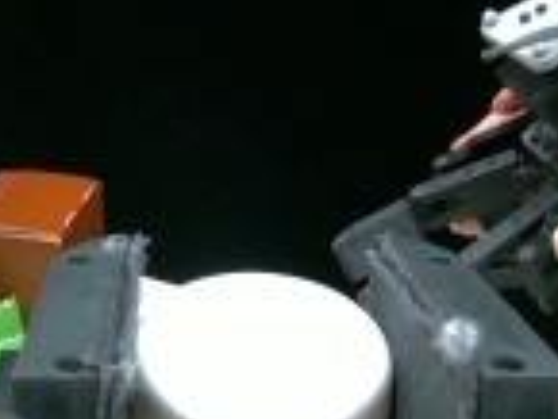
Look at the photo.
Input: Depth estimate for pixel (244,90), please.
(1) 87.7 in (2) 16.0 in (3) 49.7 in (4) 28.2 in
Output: 3
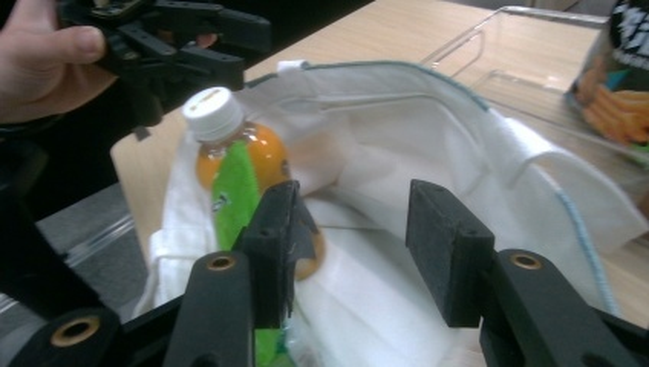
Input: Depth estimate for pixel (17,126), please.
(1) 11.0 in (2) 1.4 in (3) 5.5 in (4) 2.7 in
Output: 1
